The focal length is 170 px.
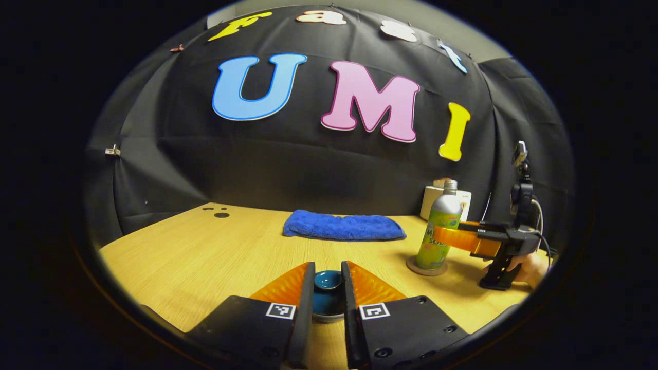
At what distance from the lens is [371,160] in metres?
0.526

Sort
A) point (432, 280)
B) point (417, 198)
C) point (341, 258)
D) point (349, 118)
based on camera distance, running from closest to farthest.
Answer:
point (432, 280) → point (341, 258) → point (349, 118) → point (417, 198)

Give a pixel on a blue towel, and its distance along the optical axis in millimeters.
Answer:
(343, 226), 413 millimeters

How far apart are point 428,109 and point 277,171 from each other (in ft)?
2.046

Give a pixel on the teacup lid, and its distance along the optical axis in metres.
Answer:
[327, 280], 0.119 metres

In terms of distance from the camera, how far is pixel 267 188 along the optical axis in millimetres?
534

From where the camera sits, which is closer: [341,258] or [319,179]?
[341,258]

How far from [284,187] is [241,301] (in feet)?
1.617

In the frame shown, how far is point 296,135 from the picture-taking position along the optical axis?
481mm

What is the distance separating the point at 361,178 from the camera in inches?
21.40

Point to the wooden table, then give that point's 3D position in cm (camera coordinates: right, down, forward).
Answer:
(195, 252), at (-25.4, 13.4, 21.7)

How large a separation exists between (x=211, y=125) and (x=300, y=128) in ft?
1.081

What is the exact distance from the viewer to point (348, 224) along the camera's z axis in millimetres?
436

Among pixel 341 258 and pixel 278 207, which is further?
pixel 278 207

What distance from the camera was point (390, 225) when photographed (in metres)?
0.424

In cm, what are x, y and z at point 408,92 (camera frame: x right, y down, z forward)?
(30.1, -41.7, 45.5)

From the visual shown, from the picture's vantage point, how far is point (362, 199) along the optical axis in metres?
0.567

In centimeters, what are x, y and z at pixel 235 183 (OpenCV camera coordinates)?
(-32.7, -2.8, 51.7)

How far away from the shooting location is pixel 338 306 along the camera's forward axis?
0.094 m

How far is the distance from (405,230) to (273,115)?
58.1 centimetres
